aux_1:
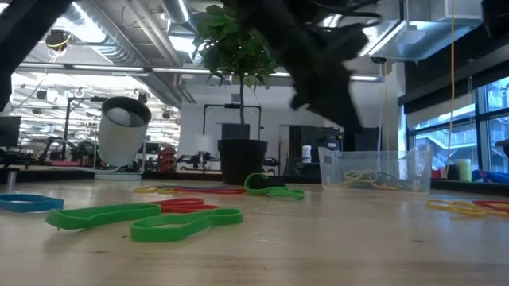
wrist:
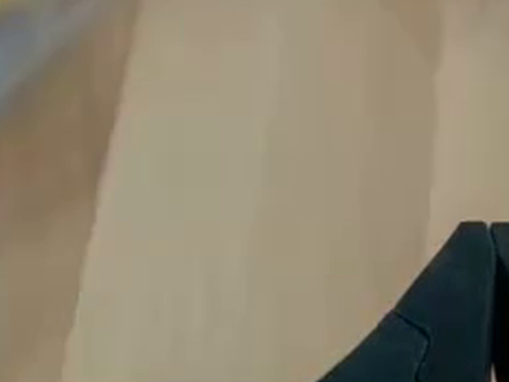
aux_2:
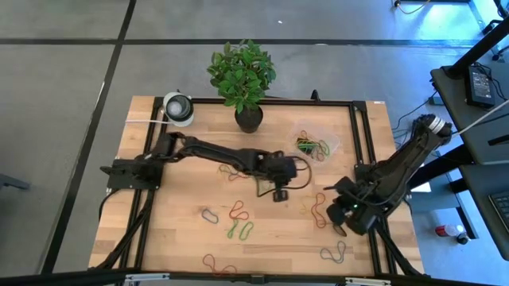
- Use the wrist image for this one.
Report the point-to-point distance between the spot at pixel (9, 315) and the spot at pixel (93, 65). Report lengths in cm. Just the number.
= 7.4
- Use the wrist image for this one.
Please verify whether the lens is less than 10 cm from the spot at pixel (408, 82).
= no
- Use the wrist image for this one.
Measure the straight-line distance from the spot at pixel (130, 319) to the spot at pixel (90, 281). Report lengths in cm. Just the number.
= 1.6
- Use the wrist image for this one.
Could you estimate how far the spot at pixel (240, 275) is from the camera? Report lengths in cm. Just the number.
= 20.0
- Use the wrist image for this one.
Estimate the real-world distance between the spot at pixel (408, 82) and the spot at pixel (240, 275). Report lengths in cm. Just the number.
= 7.2
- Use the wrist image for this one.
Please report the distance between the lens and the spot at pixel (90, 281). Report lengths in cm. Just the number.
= 20.8
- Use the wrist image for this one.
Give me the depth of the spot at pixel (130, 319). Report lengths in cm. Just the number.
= 20.4
